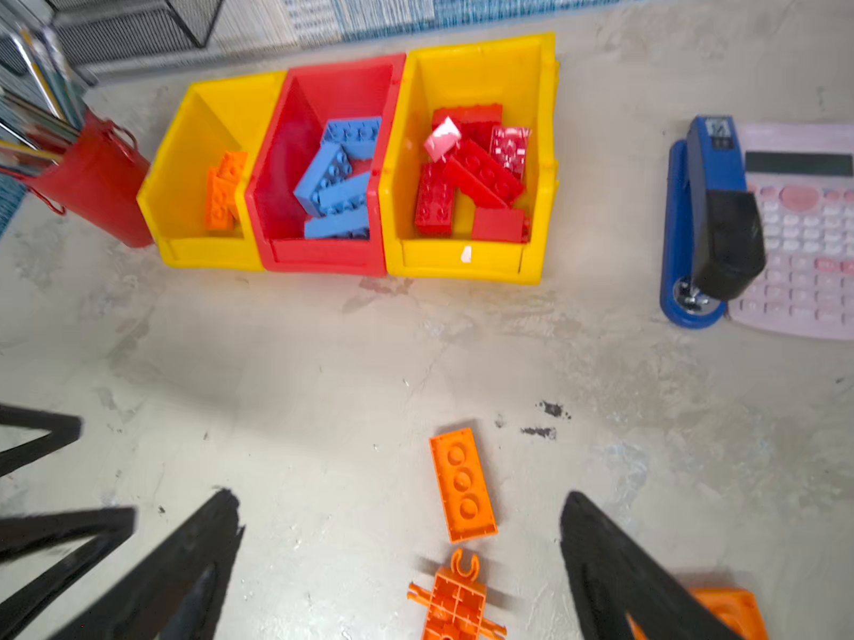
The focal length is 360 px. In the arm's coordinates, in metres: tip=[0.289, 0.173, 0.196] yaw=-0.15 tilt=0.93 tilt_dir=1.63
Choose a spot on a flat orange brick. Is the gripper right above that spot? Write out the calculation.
Flat orange brick: at (462, 485)
Going straight down, the gripper lands at: (462, 503)
Error right in the image ~ 0.000 m
Error up in the image ~ 0.010 m
Image right, in the arm's axes = (cos(yaw), sin(yaw)) = (cos(-0.15), sin(-0.15)) = (0.989, -0.149)
Image up, in the arm's axes = (-sin(yaw), cos(yaw)) = (0.149, 0.989)
Move = error right * image right + error up * image up = 0.000 * (0.989, -0.149) + 0.010 * (0.149, 0.989) = (0.001, 0.010) m
Goal = tip + move = (0.289, 0.173) + (0.001, 0.010) = (0.290, 0.183) m
Length of the move = sqrt(0.001**2 + 0.010**2) = 0.010 m
Lined up (within 0.02 m)? 0.010 < 0.02, so yes
